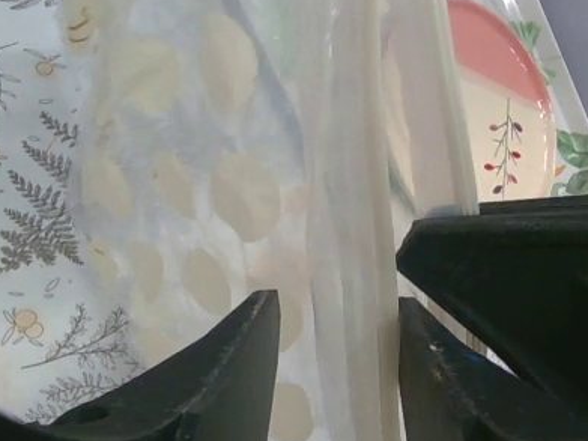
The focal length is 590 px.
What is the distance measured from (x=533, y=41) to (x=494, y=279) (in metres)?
0.507

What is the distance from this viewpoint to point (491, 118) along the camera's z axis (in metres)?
0.496

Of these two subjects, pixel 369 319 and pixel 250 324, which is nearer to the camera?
pixel 250 324

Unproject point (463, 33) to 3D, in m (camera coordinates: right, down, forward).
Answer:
(0.143, -0.157, 0.489)

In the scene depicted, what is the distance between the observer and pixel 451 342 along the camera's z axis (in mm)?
106

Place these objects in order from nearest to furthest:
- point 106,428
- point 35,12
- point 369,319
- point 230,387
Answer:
1. point 106,428
2. point 230,387
3. point 369,319
4. point 35,12

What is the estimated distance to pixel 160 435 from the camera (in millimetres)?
61

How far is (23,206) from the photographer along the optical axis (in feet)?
1.072

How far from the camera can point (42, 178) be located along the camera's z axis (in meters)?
0.334

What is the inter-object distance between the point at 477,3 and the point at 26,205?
15.25 inches

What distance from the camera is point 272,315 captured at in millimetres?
141

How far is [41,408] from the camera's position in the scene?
0.315 m

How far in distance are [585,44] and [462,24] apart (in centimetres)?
18.4

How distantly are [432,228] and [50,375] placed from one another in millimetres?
268

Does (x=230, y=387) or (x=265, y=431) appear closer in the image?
(x=230, y=387)

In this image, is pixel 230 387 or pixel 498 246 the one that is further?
pixel 498 246

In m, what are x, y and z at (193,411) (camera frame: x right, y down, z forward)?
(-0.013, 0.025, 0.076)

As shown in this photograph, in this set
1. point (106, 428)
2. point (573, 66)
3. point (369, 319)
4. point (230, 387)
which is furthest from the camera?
point (573, 66)

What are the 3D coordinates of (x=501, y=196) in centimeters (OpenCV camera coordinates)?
(17.6, -2.0, 49.0)

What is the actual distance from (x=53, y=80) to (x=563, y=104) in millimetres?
447

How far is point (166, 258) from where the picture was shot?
24.8 cm

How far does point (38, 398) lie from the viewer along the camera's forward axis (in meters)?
0.316
